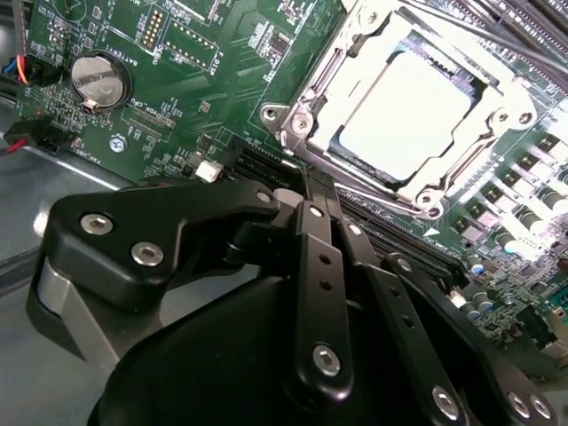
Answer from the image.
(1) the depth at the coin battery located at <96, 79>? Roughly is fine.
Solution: 14 centimeters
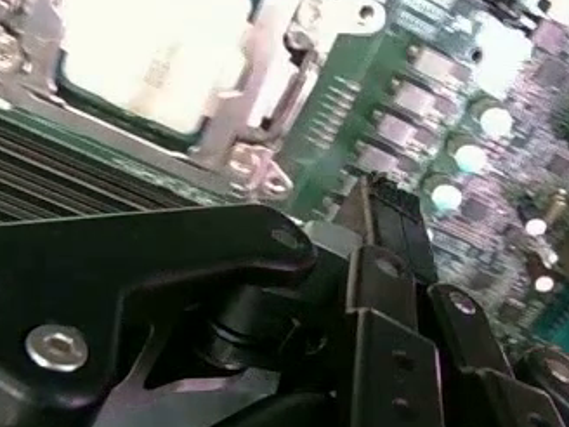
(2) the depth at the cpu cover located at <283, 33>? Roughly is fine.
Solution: 18 centimeters
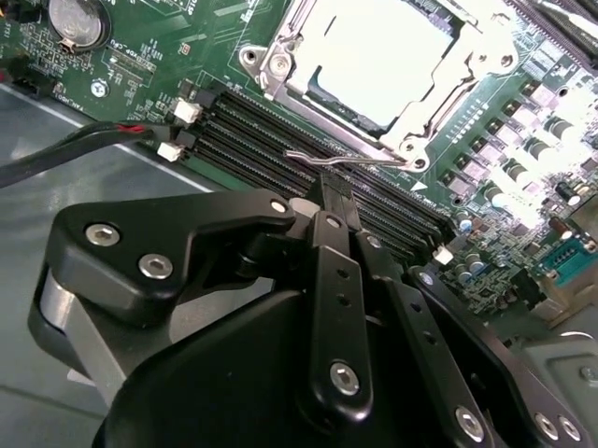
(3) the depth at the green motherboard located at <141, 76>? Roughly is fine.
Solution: 16 centimeters
